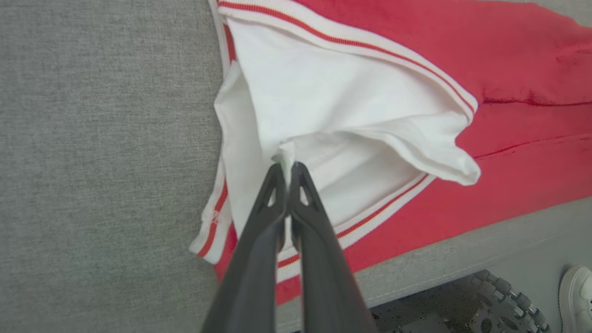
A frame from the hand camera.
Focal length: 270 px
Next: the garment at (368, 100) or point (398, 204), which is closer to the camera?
the garment at (368, 100)
